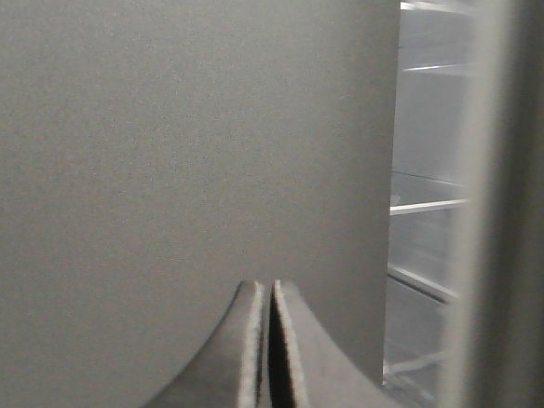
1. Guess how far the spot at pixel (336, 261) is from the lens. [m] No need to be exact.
Roughly 0.52 m.
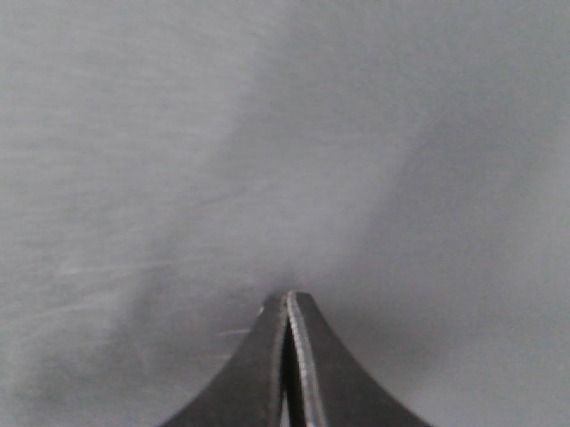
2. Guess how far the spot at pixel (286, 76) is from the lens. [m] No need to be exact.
Roughly 0.11 m.
